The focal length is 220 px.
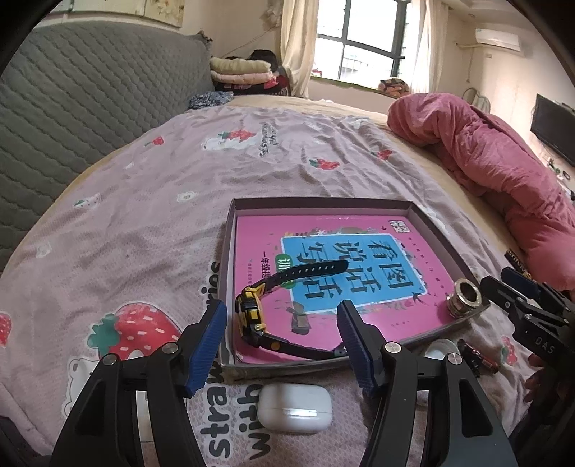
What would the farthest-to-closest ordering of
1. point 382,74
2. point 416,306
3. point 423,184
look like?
point 382,74 → point 423,184 → point 416,306

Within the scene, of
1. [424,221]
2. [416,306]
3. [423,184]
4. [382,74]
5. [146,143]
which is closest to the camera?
[416,306]

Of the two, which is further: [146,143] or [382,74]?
[382,74]

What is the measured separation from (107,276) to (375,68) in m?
3.951

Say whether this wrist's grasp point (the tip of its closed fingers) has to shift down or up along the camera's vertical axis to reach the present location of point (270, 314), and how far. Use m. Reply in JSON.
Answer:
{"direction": "down", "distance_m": 0.030}

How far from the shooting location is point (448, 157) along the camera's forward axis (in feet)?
2.160

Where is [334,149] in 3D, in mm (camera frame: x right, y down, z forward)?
(136, -259, 545)

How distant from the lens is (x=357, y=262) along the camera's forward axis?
0.852 feet

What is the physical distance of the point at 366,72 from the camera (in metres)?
2.479

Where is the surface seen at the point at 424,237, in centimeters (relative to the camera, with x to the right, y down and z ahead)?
(22.6, -1.4, 30.6)

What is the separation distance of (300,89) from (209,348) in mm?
2625

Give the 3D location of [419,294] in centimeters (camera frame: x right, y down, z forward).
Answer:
(16.4, 5.7, 22.7)

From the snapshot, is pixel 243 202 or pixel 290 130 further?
pixel 290 130

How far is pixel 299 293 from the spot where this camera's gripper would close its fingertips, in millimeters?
96

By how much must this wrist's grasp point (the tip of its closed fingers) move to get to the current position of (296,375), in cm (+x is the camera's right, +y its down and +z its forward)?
(1.1, 7.4, 3.3)

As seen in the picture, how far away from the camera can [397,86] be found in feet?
6.797

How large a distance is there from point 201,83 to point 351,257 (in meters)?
1.558

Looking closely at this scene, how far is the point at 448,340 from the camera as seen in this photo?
17.3 cm

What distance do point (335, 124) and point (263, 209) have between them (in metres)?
0.656

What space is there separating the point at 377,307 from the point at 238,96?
1.717 m

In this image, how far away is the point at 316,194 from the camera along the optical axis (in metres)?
0.389

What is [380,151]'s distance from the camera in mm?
590

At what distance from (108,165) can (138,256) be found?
1.294 feet

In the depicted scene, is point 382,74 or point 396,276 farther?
point 382,74

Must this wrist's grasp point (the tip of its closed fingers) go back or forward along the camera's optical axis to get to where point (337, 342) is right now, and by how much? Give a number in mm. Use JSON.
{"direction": "forward", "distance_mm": 55}

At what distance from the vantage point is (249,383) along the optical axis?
155 mm

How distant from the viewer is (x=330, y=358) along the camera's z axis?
0.512 feet
